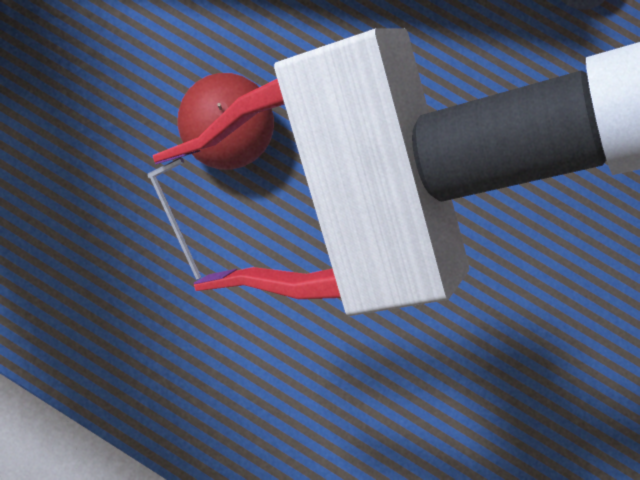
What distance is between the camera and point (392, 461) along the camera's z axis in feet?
1.996

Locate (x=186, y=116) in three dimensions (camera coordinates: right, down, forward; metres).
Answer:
(-0.102, -0.095, 0.580)

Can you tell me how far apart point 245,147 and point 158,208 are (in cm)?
10.3

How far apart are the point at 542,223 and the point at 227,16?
32.2 cm

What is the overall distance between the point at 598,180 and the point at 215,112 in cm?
32.4

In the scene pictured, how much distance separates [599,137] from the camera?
29.9 cm

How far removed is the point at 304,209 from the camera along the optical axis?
634 mm

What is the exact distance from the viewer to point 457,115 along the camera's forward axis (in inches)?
12.71

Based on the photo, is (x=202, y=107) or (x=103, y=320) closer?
(x=202, y=107)

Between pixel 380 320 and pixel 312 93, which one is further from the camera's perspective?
pixel 380 320

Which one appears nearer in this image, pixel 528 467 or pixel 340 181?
pixel 340 181

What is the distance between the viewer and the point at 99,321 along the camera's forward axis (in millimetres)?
621

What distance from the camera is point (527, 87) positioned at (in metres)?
0.316

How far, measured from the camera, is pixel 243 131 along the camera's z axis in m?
0.576

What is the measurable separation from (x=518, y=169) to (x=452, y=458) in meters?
0.360

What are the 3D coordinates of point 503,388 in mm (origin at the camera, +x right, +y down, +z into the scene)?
(149, 121, 616)

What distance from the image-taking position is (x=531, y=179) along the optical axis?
0.321 m
